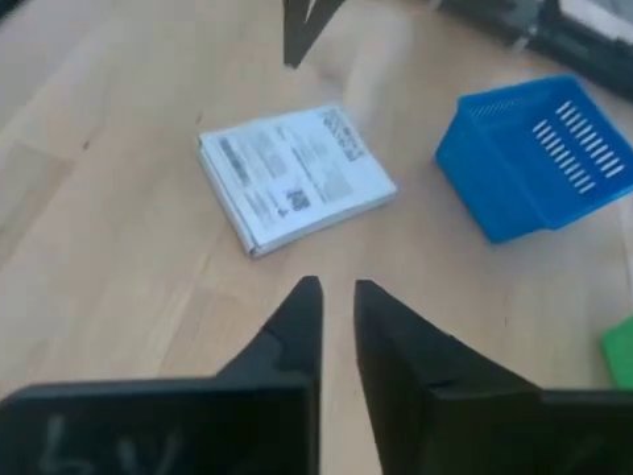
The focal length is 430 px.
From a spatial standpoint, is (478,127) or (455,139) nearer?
(478,127)

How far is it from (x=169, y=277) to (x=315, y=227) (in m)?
0.096

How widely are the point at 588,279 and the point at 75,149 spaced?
1.292 ft

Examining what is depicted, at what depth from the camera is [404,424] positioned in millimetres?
72

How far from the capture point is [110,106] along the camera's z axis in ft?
0.893

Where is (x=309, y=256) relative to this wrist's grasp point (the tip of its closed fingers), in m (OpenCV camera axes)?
(-0.012, -0.006, 0.164)

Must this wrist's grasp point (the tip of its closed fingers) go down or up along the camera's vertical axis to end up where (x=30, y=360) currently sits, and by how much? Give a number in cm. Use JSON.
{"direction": "down", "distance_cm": 4.1}

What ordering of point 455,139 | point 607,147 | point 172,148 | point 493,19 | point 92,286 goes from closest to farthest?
point 92,286
point 172,148
point 455,139
point 607,147
point 493,19

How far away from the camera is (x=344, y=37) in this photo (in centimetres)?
38.8

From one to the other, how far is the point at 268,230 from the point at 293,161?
5.6cm

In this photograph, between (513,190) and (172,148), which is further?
(513,190)

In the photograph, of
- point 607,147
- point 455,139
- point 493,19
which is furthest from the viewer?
point 493,19

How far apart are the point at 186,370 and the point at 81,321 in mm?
58

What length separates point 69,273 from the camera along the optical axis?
219 millimetres

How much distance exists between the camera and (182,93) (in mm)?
297

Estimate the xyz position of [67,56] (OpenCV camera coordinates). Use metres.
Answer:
(-0.167, -0.122, 0.278)

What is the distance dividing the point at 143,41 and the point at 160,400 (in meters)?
0.333

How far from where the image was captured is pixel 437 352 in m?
0.070

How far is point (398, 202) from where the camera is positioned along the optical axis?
0.322 metres

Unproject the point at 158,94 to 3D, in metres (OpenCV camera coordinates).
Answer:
(-0.109, -0.099, 0.290)

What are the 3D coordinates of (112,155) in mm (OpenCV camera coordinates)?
(-126, -51, 258)

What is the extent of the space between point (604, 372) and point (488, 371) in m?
0.323

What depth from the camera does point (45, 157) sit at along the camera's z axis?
0.794 feet

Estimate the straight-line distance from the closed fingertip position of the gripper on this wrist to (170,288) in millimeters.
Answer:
153

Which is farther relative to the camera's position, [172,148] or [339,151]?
[339,151]

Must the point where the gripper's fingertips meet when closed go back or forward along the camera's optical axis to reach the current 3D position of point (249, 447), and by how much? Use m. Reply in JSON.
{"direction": "back", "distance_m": 0.073}

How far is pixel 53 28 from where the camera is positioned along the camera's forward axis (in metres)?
0.284
